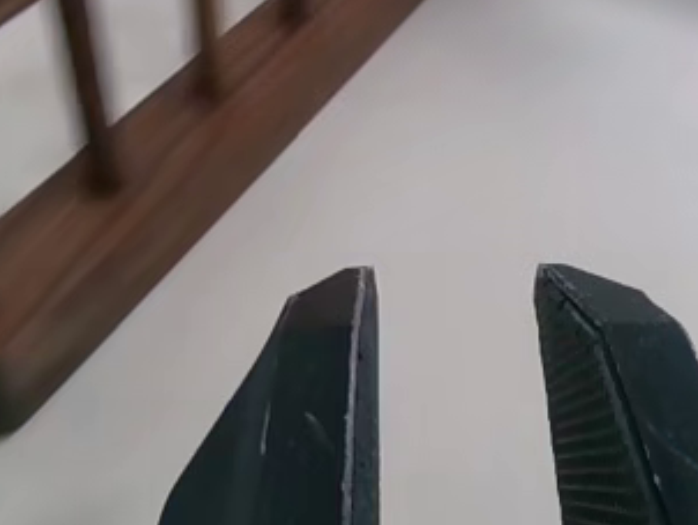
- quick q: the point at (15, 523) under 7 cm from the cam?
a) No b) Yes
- a
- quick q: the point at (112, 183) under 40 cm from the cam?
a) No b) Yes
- b
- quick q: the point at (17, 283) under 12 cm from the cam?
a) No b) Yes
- a
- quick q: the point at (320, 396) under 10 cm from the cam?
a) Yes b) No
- a
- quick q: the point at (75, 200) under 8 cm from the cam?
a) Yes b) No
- b
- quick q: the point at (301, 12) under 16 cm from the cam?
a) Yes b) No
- b
